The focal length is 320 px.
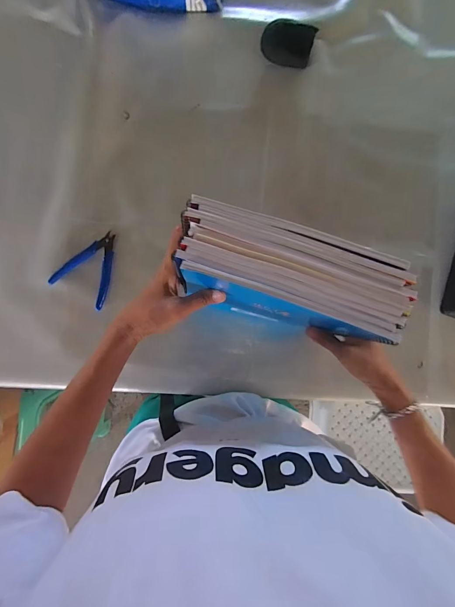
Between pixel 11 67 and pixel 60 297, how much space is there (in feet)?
1.189

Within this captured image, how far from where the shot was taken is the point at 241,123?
20.56 inches

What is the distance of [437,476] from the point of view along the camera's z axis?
34.9cm

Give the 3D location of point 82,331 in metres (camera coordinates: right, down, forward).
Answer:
(-0.221, 0.042, 0.484)

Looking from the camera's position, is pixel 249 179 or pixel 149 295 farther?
pixel 249 179

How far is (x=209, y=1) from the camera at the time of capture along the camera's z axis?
506 mm

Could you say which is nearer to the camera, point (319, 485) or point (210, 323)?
point (319, 485)

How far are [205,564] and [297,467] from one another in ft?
0.340

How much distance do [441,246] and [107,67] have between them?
62.0 cm

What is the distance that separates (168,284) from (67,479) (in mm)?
228

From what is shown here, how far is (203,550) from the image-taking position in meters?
0.189

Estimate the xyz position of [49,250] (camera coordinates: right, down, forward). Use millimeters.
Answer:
(-275, -81, 488)

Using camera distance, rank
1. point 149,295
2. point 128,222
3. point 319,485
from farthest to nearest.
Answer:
point 128,222, point 149,295, point 319,485

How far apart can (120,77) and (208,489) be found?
590mm

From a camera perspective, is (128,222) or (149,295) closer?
(149,295)

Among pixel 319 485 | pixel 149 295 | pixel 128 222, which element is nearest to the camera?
pixel 319 485

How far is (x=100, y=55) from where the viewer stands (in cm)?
50.2

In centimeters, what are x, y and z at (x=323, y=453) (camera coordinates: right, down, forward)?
(8.3, 12.9, 27.3)

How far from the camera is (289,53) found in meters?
0.507

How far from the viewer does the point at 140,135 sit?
1.674ft

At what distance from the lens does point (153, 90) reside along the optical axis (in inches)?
20.21

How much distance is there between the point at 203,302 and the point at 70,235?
278 mm

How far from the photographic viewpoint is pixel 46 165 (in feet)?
1.631
